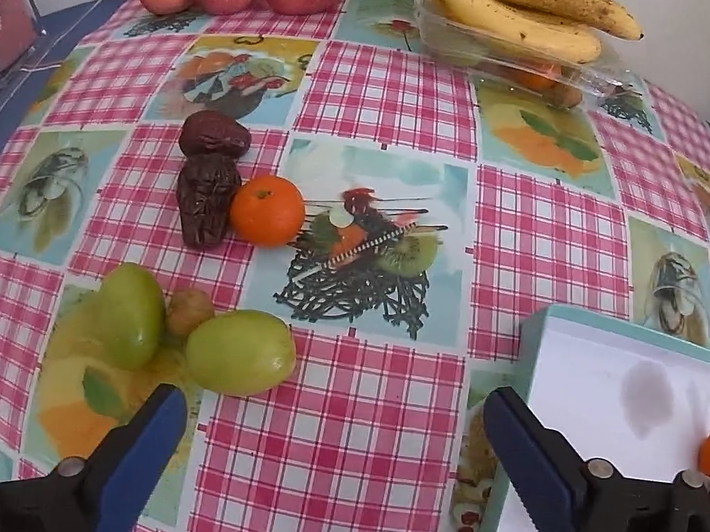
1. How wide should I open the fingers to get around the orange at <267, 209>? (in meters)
0.040 meters
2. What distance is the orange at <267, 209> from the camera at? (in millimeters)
183 millimeters
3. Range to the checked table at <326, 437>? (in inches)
6.7 inches
